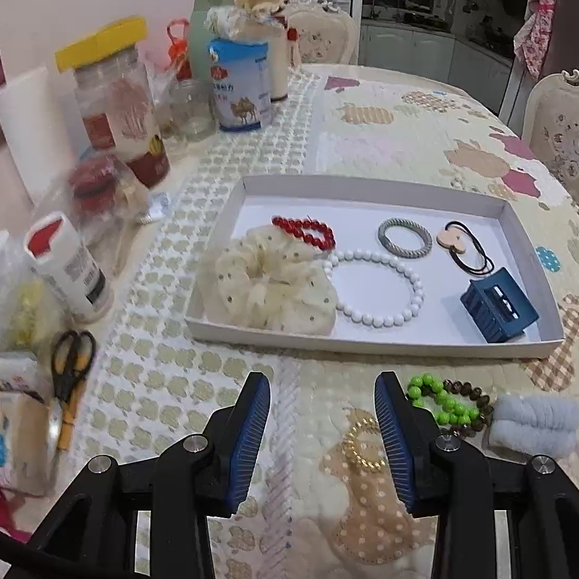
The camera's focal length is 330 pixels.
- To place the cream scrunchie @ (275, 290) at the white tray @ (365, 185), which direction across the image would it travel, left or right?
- right
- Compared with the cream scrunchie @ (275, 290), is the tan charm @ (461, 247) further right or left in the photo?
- right
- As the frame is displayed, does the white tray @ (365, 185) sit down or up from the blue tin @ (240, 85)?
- down
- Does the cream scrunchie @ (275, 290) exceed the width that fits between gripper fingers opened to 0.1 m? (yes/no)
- yes
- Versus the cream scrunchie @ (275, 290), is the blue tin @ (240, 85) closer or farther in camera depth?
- farther
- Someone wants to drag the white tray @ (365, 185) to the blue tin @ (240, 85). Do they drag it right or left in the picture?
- left
